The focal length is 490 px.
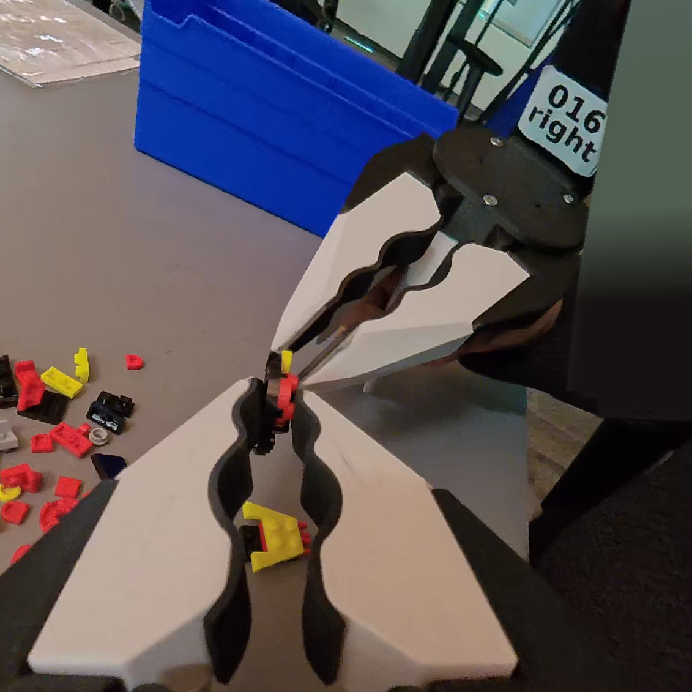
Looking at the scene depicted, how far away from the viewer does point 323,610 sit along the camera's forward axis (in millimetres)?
68

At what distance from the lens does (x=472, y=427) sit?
34.9cm

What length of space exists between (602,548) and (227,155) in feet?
1.226

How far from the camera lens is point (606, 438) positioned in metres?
0.448

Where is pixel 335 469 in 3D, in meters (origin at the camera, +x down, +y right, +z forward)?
(0.026, -0.002, 0.097)

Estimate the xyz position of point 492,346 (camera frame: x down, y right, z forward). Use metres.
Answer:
(0.004, 0.070, 0.257)

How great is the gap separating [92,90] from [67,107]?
0.180 ft

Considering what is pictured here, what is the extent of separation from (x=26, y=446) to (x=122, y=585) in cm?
15.0

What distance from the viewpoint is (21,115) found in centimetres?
37.1

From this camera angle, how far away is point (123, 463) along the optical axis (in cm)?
19.2

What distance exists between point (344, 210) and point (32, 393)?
14.8cm

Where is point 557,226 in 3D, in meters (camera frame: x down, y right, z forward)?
(-0.044, 0.082, 0.221)

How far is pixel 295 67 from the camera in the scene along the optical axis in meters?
0.562

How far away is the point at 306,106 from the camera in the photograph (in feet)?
1.289

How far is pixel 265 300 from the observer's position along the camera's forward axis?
13.60 inches

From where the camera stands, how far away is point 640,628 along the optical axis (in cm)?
20.0
